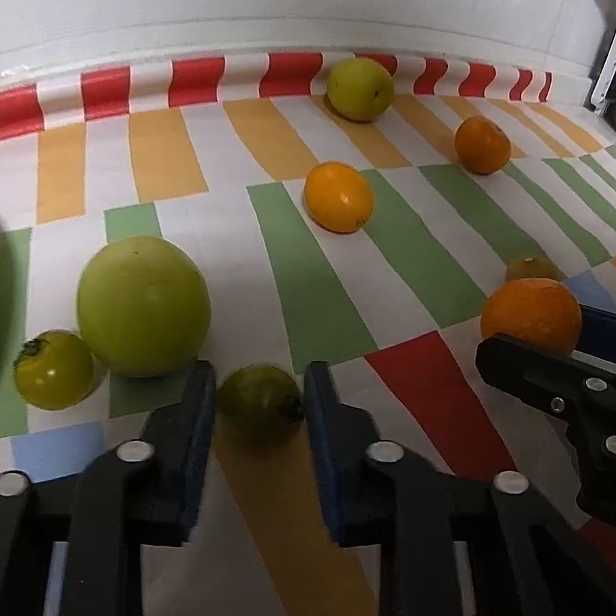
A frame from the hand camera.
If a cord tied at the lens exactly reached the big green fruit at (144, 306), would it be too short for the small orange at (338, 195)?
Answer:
Yes
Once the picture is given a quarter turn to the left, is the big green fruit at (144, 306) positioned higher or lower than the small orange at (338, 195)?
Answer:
Lower
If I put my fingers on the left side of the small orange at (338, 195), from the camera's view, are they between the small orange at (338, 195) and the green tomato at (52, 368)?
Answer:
Yes
